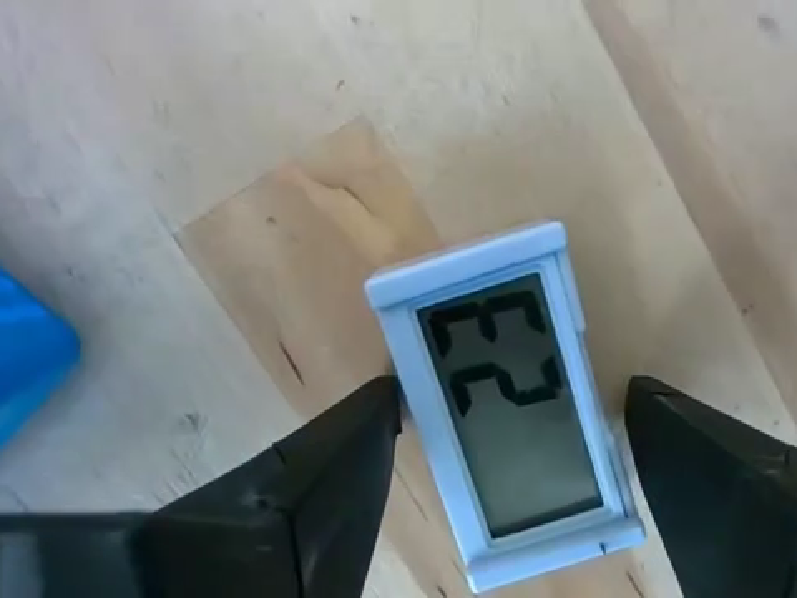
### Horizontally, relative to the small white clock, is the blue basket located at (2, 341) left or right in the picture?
left

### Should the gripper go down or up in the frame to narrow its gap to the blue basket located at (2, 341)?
up

